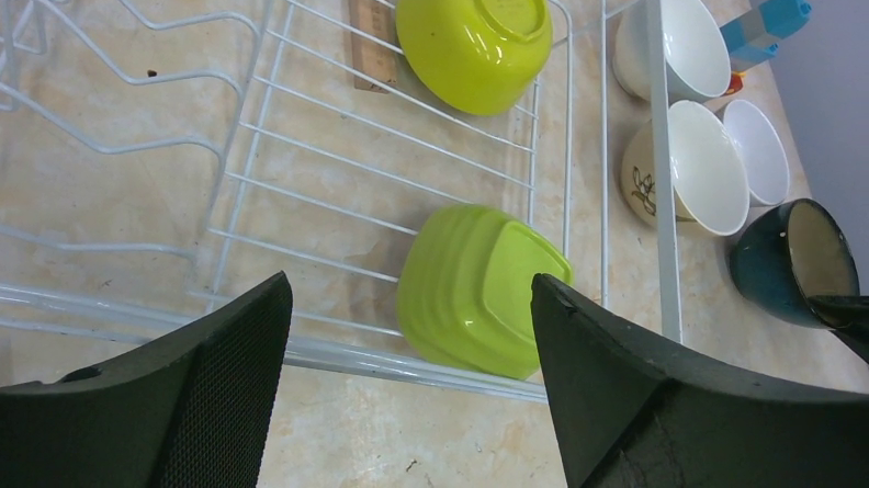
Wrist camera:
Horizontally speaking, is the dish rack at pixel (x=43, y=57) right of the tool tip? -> no
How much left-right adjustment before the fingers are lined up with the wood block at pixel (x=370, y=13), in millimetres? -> left: 29 millimetres
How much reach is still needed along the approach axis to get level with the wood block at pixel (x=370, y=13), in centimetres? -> 23.5 centimetres
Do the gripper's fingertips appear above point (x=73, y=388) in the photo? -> yes
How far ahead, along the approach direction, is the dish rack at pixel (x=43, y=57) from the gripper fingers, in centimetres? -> 13.3 centimetres
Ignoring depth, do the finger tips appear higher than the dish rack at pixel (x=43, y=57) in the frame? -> no
